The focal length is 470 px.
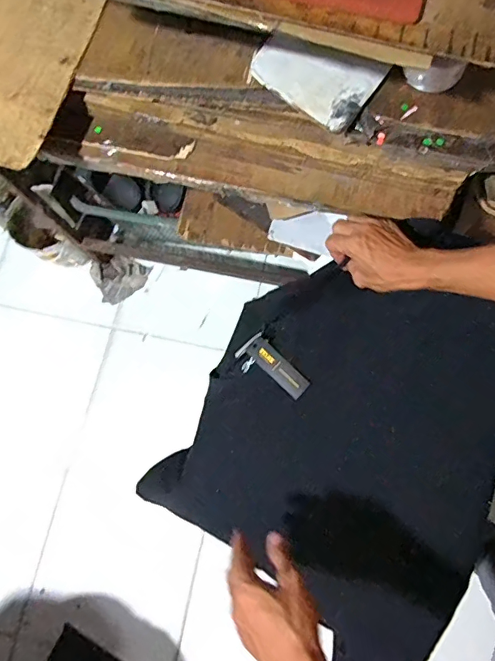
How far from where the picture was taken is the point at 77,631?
4.158ft

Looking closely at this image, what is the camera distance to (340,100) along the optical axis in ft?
1.833

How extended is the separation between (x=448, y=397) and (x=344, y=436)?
15.5 cm

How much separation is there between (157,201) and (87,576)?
3.187 feet

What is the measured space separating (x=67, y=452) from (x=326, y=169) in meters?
1.117

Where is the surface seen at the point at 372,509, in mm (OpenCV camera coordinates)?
(169, 232, 625)

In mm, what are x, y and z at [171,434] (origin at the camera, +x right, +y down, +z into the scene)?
(-209, 291, 1413)

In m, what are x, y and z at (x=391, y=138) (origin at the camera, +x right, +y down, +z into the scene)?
(0.185, -0.245, 0.560)

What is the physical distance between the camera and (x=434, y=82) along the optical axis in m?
0.547

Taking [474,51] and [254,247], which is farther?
[254,247]

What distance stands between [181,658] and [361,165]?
1.264m

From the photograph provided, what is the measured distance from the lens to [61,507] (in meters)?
1.353

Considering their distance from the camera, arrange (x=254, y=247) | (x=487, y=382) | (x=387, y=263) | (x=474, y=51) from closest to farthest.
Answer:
1. (x=474, y=51)
2. (x=387, y=263)
3. (x=487, y=382)
4. (x=254, y=247)

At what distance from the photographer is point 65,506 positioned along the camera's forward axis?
1351 mm

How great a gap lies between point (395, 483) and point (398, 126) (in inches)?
18.35

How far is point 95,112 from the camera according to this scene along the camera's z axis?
0.639 m

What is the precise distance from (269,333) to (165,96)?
0.345m

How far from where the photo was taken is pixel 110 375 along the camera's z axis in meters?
1.409

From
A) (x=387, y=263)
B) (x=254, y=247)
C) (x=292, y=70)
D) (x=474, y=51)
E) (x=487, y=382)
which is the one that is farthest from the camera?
(x=254, y=247)

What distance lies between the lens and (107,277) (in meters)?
1.445

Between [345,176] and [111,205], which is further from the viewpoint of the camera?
[111,205]

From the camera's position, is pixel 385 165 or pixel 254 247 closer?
pixel 385 165

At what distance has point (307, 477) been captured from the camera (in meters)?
0.648
